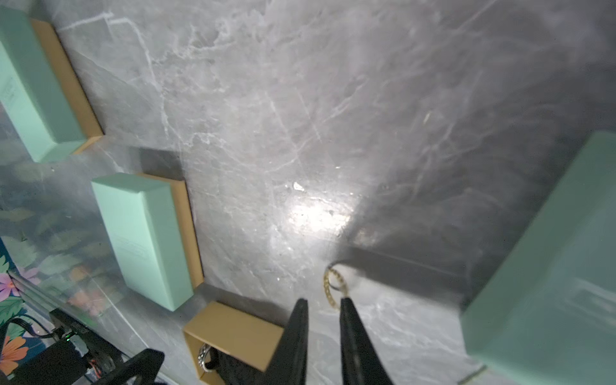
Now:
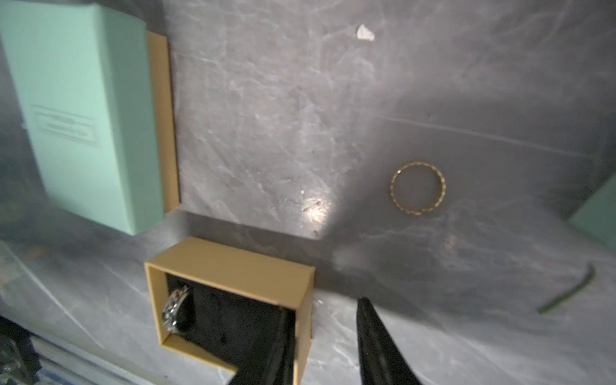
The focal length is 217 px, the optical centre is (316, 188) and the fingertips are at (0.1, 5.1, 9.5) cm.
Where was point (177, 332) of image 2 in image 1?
[207, 370]
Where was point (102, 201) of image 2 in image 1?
[154, 290]
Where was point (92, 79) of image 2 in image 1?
[143, 228]
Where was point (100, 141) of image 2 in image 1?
[150, 259]
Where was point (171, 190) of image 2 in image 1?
[196, 273]
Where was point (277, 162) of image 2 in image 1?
[259, 258]
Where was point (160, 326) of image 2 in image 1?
[196, 365]
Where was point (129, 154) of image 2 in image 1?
[166, 263]
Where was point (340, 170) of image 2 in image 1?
[299, 268]
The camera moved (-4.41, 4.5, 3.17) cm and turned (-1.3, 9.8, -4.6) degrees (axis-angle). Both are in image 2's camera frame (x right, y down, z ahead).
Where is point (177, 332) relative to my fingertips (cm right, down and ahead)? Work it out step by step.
In image 1: (207, 370)
Lens distortion: small, but non-square pixels can throw off triangulation
Estimated depth ≈ 10.3 cm
Right of the camera ≈ -6.7 cm
Down from the camera ≈ 6.4 cm
Offset = (right, down, depth) - fingertips = (-6.7, 6.4, 10.3) - (0.1, 5.1, 9.5) = (-6.8, 1.3, 0.8) cm
Between the fingers? no
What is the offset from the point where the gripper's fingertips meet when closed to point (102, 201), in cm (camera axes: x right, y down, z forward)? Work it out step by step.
In image 1: (154, 290)
Lens distortion: small, but non-square pixels can throw off triangulation
Estimated depth ≈ 9.2 cm
Right of the camera = (x - centre x) * depth / focal length = (102 - 316) * 9.2 / 217 = -9.1 cm
Down from the camera = (y - centre y) * depth / focal length = (201 - 188) * 9.2 / 217 = 0.6 cm
Offset = (right, down, depth) - fingertips = (-9.1, 0.6, 9.2) - (0.1, 5.1, 9.5) = (-9.2, -4.5, -0.3) cm
Between the fingers? no
